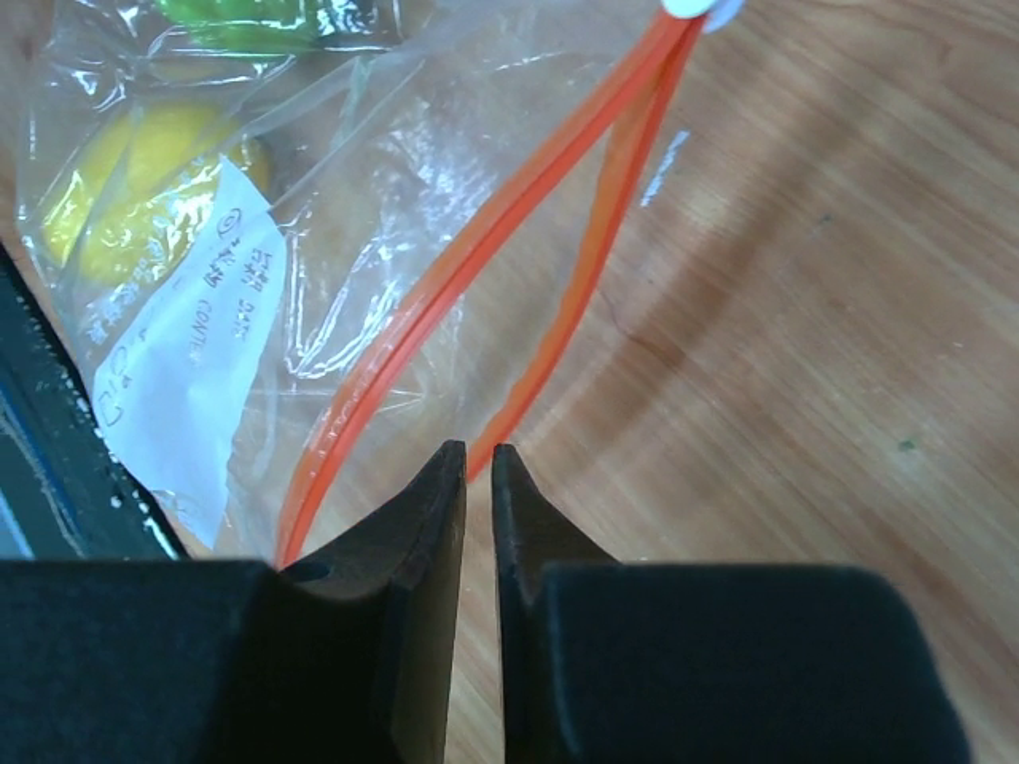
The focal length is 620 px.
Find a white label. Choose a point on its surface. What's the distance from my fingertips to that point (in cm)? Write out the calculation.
Where the fingertips would meet: pixel (477, 459), depth ~ 14.9 cm
White label: pixel (171, 385), depth ~ 17.9 cm
Forward = object depth - fingertip depth = 17.9 - 14.9 = 3.0 cm
Right of the fingertips ~ -9.1 cm
Down from the fingertips ~ -1.7 cm
Straight-line distance = sqrt(forward**2 + right**2 + down**2) = sqrt(3.0**2 + (-9.1)**2 + (-1.7)**2) = 9.7 cm
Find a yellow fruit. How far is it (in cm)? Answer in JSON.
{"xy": [144, 183], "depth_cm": 24.6}
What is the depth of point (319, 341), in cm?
26.8
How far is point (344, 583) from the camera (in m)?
0.067
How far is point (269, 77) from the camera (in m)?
0.276
